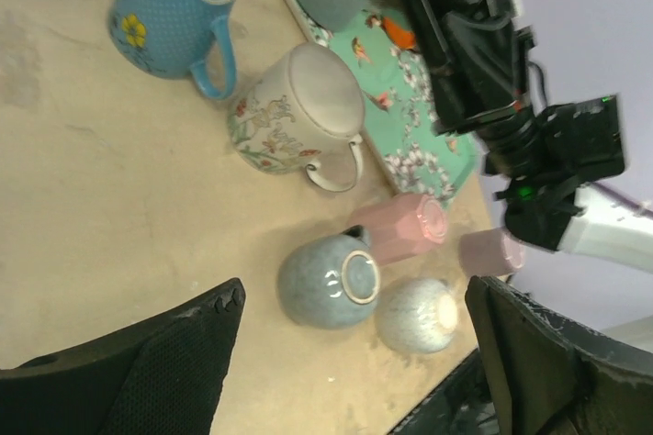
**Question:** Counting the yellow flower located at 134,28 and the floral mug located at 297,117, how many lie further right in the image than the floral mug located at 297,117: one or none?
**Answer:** None.

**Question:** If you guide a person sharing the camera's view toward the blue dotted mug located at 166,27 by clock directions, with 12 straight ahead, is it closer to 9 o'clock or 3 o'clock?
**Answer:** 9 o'clock.

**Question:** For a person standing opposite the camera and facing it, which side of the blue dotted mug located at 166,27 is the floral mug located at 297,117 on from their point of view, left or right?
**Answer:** Left.

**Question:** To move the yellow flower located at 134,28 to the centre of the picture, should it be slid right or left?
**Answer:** Right.

